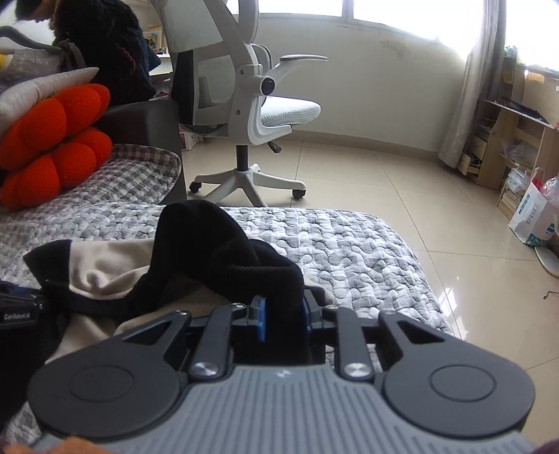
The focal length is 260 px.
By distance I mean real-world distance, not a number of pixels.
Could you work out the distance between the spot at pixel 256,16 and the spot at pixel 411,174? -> 153.0 cm
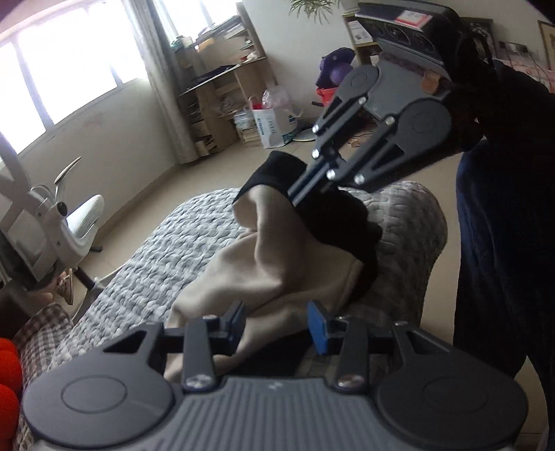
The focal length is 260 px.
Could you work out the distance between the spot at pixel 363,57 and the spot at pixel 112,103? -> 209.6 cm
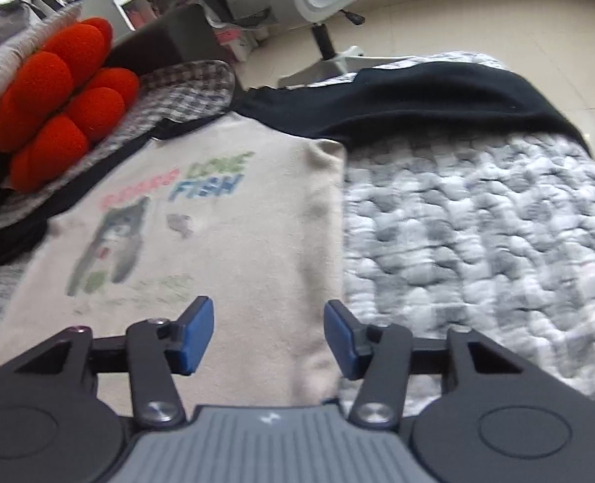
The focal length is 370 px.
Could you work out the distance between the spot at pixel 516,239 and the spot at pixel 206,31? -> 86.8 cm
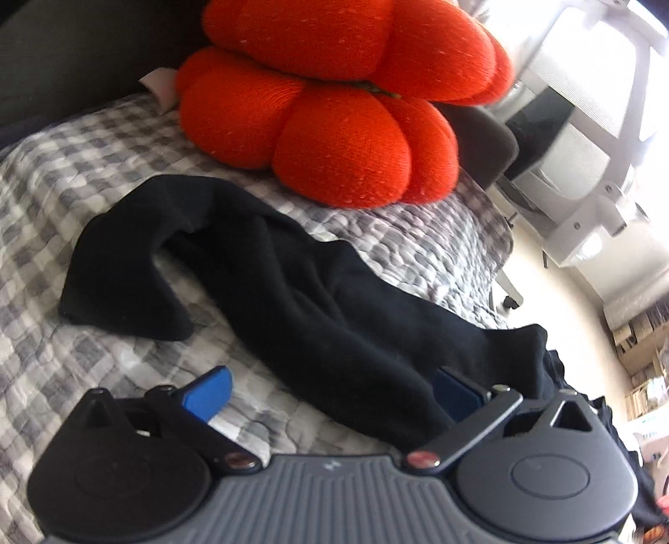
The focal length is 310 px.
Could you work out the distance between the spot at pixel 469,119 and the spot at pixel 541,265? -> 160.0 cm
